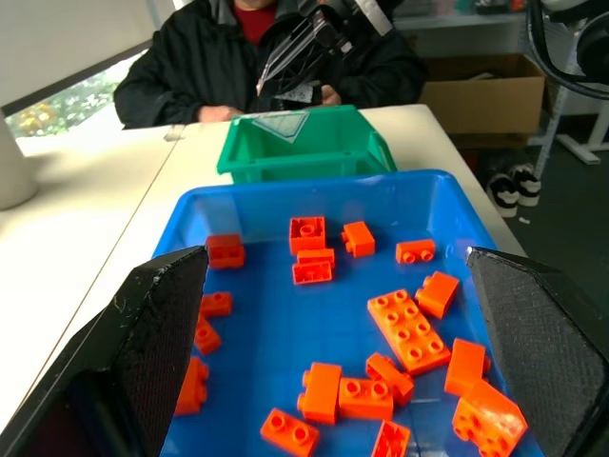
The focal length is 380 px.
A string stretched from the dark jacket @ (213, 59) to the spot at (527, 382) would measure 0.885 m.
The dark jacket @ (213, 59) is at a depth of 0.818 m.
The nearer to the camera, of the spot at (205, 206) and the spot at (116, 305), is the spot at (116, 305).
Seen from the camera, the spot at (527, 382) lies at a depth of 0.073 m.
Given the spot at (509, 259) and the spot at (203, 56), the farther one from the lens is the spot at (203, 56).
